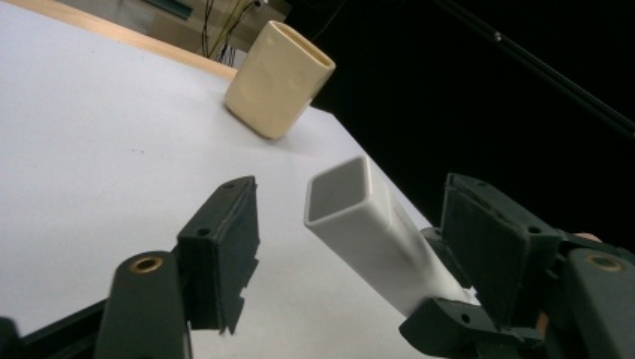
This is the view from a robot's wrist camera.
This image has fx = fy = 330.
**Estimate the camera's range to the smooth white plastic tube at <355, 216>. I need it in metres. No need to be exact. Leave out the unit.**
0.08

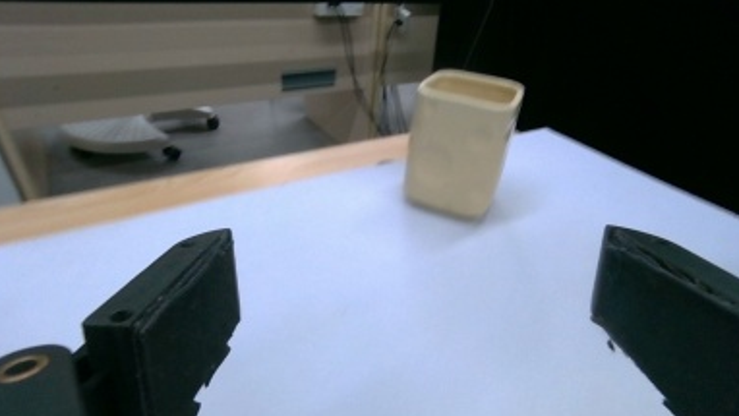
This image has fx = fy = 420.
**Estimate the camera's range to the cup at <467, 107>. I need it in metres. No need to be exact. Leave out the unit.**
0.33

